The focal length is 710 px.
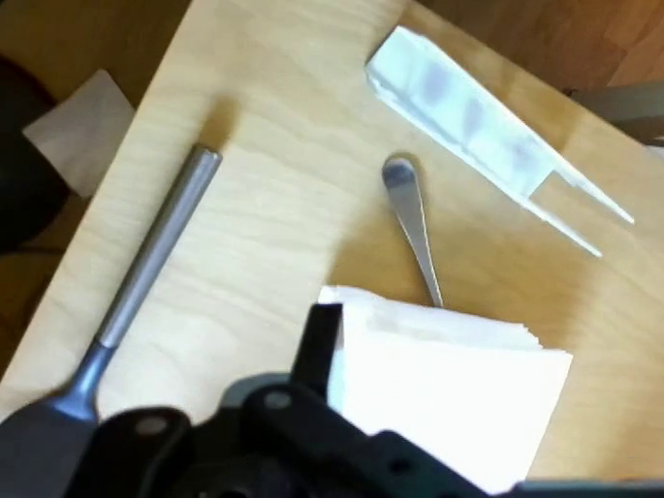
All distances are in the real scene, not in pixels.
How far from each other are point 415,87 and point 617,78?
906mm

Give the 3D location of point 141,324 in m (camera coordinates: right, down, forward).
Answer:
(-0.139, 0.055, 0.543)

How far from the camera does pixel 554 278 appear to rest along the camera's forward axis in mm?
535

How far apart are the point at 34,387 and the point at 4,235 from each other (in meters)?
0.826

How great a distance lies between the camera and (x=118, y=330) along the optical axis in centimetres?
52.1

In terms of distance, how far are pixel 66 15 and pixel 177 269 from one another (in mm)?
870

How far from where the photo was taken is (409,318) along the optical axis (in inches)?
21.04

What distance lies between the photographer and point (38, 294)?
1.371 meters

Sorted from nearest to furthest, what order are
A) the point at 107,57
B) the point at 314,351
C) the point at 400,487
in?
the point at 400,487 < the point at 314,351 < the point at 107,57

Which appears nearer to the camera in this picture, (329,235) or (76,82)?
(329,235)

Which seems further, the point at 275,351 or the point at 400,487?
the point at 275,351

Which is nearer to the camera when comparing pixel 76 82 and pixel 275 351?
pixel 275 351

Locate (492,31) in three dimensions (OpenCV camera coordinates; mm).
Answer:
(284, -384, 1226)

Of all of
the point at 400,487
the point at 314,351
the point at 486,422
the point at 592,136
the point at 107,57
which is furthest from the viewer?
the point at 107,57

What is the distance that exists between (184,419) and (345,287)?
0.422 metres

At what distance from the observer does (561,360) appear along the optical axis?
1.714ft

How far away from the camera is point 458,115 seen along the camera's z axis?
49.9 cm

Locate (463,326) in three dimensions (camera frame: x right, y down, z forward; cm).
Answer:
(9.7, 5.7, 51.6)

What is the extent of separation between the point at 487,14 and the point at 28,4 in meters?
0.767

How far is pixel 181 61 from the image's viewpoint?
0.491m

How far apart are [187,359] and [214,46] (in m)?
0.232

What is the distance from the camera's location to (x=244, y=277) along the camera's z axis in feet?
1.748

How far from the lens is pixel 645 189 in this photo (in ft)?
1.686
